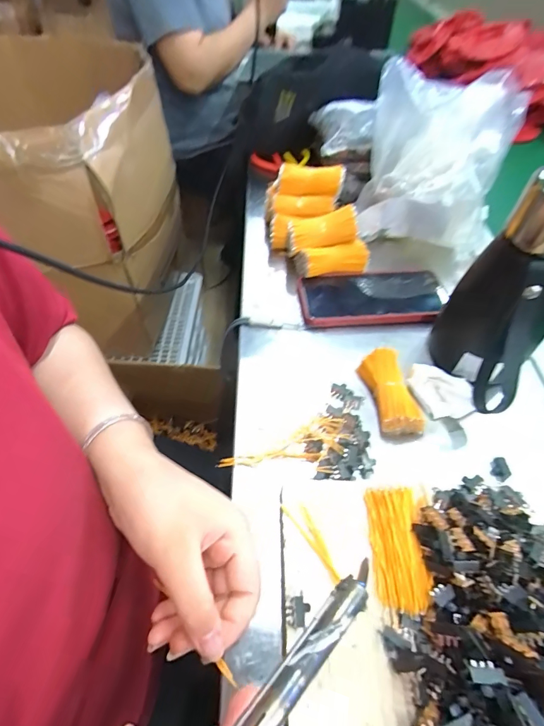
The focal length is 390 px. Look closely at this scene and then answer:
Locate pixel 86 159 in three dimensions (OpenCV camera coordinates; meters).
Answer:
(-0.296, -0.323, 0.595)

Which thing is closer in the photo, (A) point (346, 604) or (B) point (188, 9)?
(A) point (346, 604)

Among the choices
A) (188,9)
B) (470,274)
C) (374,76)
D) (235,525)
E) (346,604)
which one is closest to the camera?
(346,604)

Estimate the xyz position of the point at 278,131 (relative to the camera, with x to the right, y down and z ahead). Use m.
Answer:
(0.010, -0.405, 0.677)

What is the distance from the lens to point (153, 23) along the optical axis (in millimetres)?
859

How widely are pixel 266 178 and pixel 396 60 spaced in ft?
0.810

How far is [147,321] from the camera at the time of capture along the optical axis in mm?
879

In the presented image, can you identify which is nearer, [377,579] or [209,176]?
[377,579]

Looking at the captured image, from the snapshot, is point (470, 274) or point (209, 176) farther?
point (209, 176)

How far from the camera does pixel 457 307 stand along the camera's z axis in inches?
15.01

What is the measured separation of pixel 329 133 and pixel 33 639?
64.7cm

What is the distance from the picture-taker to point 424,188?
0.472m

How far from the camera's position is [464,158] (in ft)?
1.503

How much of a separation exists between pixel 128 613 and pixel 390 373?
28.2cm

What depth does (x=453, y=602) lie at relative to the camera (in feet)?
0.799

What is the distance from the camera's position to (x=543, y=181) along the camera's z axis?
0.292 m

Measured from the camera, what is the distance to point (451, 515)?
286mm

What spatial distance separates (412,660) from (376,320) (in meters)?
0.301

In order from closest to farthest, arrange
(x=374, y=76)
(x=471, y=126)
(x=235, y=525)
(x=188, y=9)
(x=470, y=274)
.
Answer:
(x=235, y=525)
(x=470, y=274)
(x=471, y=126)
(x=374, y=76)
(x=188, y=9)

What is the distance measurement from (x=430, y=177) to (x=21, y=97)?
3.414 feet

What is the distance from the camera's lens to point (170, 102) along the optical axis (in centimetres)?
94.4

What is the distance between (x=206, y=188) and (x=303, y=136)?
525mm

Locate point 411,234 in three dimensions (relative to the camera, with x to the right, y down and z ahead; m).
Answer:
(0.182, -0.169, 0.523)
